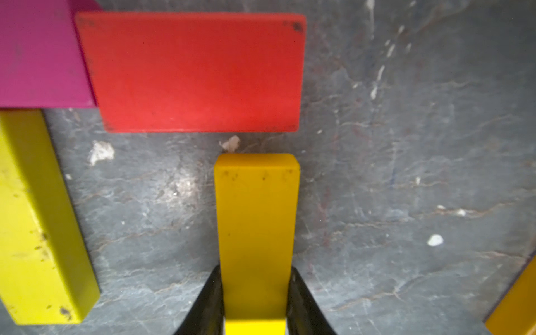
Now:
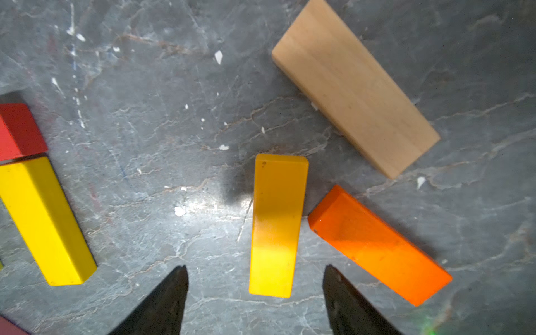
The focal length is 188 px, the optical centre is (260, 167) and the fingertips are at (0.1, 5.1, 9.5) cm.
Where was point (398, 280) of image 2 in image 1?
out of view
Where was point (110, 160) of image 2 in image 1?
[383, 157]
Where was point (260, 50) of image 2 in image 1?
out of view
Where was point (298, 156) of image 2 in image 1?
out of view
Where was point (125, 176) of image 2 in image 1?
[391, 184]
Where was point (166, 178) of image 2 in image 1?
[449, 195]
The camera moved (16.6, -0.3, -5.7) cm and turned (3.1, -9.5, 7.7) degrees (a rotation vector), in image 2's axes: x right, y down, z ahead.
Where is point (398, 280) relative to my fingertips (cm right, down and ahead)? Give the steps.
Match in image 1: out of view, so can't triangulate
Estimated depth: about 12.1 cm
Right of the camera: about 8.9 cm
Down from the camera: about 6.8 cm
From the fingertips = (right, down, depth) - fingertips = (8.9, 6.8, 12.1) - (0.1, 5.1, 9.5) = (8.8, 1.7, 2.6) cm
Would the fingertips close on that exact spot? no
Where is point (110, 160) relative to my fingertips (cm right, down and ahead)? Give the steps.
Match in image 1: (383, 157)
Lens distortion: small
With the camera's turn undone = (383, 157) rotated by (-3.1, 9.5, -7.7) degrees = (430, 146)
Shift in x = 430 - 110 = 320 px
Pixels from centre = 430 - 260 = 170 px
Depth = (focal length * move right - pixels from centre * move ahead) / shift = (188 * 16.6 - 170 * (-5.7)) / 320 = (3120.8 - (-969)) / 320 = 4089.8 / 320 = 12.8 cm
Right of the camera = (x - centre x) * depth / focal length = (110 - 260) * 12.8 / 188 = -10.2 cm
Down from the camera = (y - centre y) * depth / focal length = (160 - 167) * 12.8 / 188 = -0.5 cm
From the fingertips = (right, down, depth) - fingertips = (-10.2, -0.5, 12.8) - (0.1, 5.1, 9.5) = (-10.3, -5.6, 3.3) cm
Would the fingertips close on that exact spot? no
